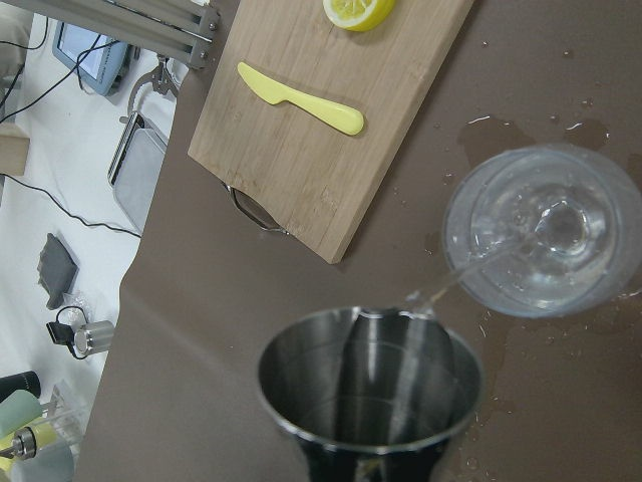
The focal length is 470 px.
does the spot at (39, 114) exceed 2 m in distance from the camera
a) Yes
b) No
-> b) No
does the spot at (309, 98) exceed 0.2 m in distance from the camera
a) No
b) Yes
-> b) Yes
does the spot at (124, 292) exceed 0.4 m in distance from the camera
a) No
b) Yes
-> b) Yes
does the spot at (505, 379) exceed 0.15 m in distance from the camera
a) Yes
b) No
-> a) Yes
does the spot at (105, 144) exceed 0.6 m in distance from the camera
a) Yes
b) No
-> a) Yes
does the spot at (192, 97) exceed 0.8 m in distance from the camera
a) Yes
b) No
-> b) No
